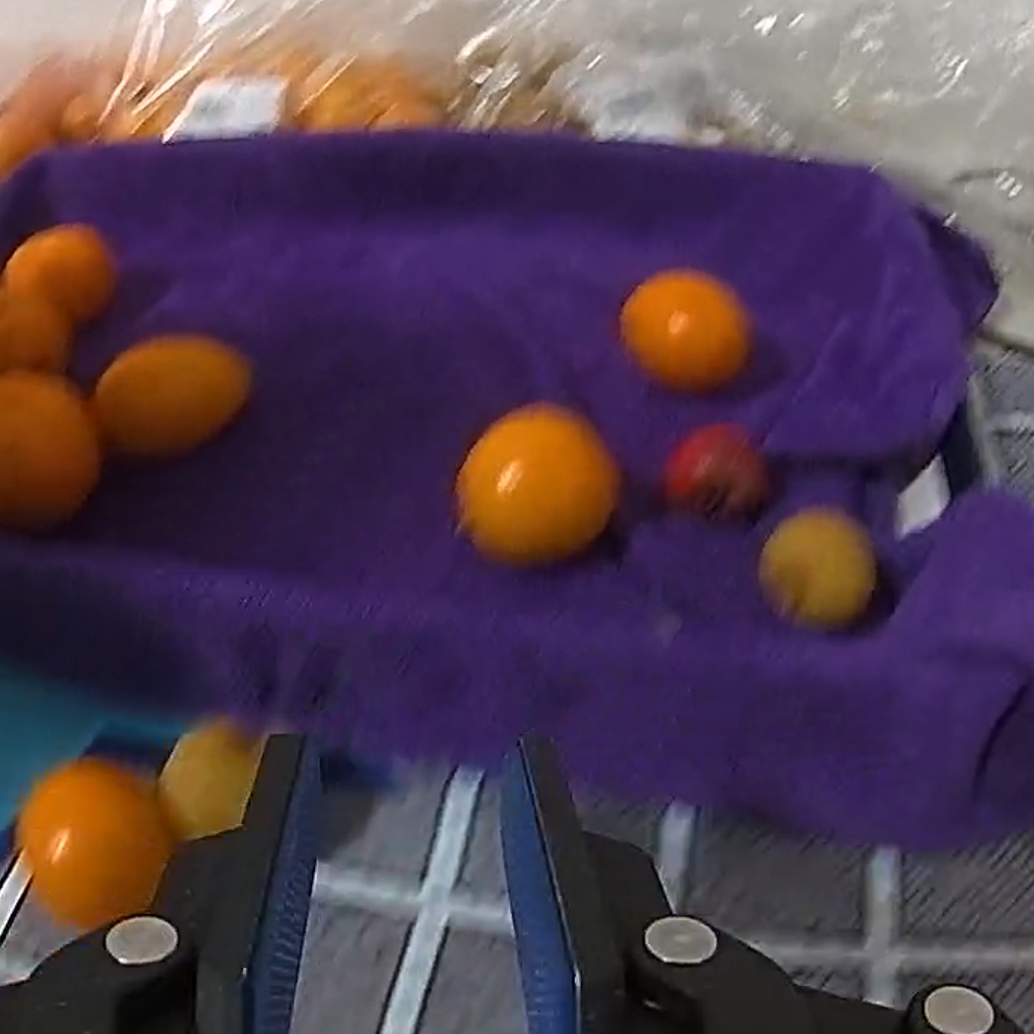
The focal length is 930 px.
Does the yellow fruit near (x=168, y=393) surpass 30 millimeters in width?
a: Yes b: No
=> a
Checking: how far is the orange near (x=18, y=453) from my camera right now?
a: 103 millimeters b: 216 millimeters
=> b
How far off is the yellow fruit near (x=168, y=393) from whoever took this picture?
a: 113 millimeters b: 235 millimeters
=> b
